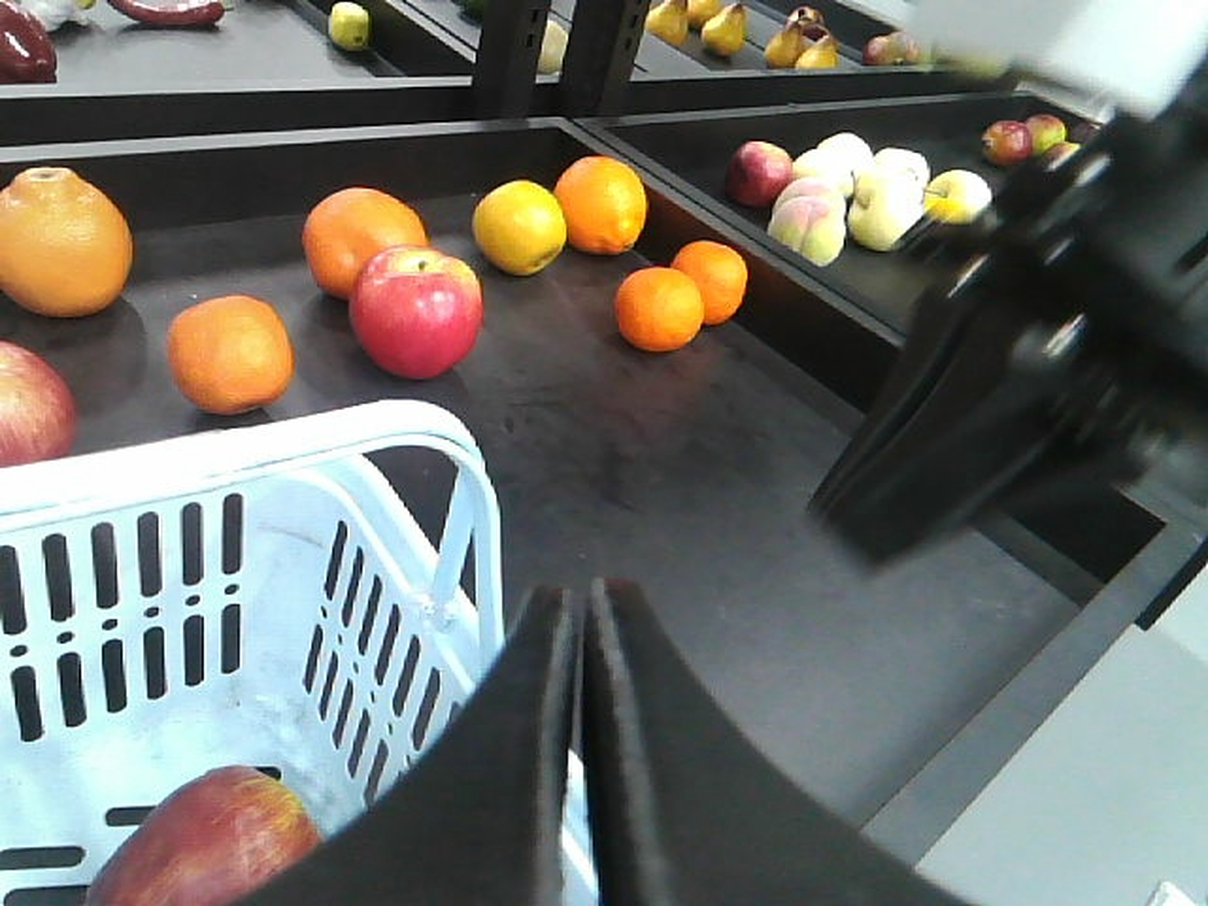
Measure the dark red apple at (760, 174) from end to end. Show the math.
True span ≈ 7.9 cm
Opposite edges: (725, 174), (791, 174)
Span in pixels = 791 - 725 = 66 px
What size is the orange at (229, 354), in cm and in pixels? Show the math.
True span ≈ 7.2 cm
Opposite edges: (216, 299), (244, 411)
Span in pixels = √((244 - 216)² + (411 - 299)²) = 115 px
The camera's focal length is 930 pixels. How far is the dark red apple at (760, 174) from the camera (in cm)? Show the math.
Distance = focal length × true span / span in pixels = 930 × 7.9 / 66 = 111.3 cm
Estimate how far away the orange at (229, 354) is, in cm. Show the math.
Distance = focal length × true span / span in pixels = 930 × 7.2 / 115 = 58.2 cm
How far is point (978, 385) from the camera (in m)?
0.231
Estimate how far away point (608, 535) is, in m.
0.615
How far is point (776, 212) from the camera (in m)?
1.017
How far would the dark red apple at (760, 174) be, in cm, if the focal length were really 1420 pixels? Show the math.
Distance = focal length × true span / span in pixels = 1420 × 7.9 / 66 = 170.0 cm
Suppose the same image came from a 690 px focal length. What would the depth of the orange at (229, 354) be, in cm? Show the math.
Distance = focal length × true span / span in pixels = 690 × 7.2 / 115 = 43.2 cm
